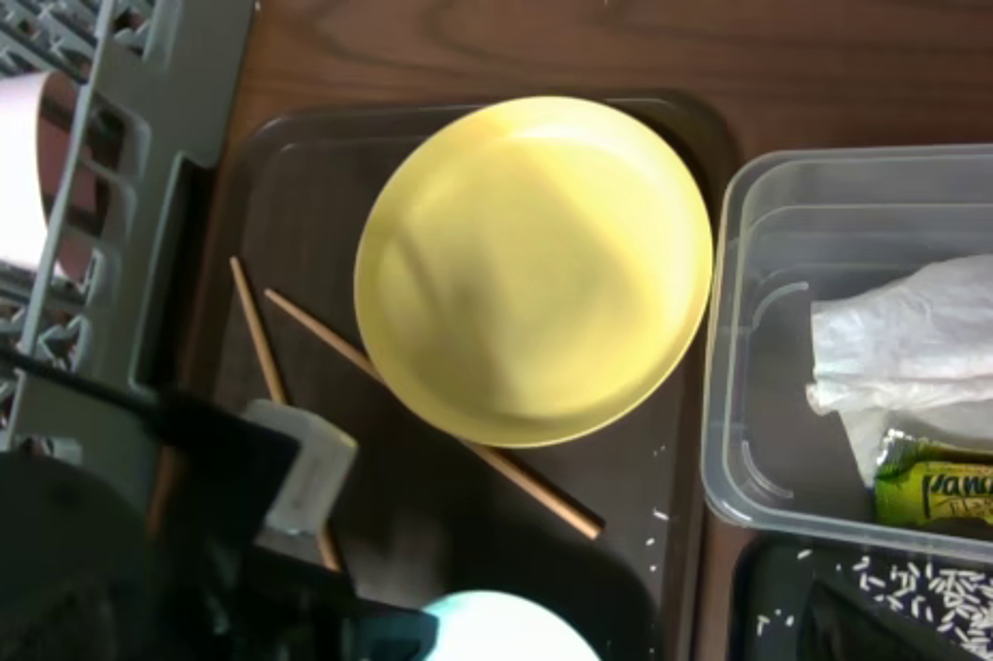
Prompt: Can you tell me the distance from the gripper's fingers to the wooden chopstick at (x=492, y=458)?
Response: Looks like 26.7 centimetres.

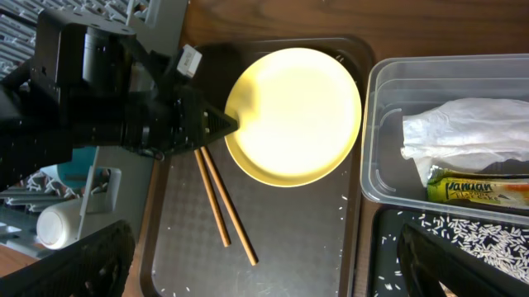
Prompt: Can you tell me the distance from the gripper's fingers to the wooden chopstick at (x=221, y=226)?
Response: Looks like 29.6 centimetres.

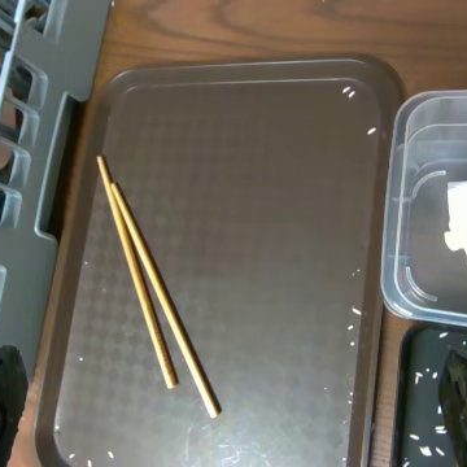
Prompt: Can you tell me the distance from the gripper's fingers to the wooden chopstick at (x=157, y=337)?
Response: Looks like 29.9 centimetres.

